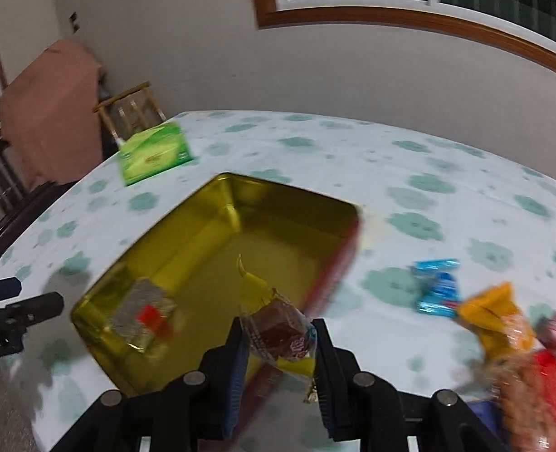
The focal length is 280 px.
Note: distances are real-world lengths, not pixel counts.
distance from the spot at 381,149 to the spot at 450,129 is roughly 80 cm
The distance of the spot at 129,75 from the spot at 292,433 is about 221 cm.
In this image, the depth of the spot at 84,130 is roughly 164 cm.
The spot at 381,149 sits 43 cm from the camera.
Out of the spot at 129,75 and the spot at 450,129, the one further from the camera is the spot at 129,75.
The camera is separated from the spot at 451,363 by 17 cm.
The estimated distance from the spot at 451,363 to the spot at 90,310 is 32 cm.
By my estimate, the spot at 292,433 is 15 cm from the camera.
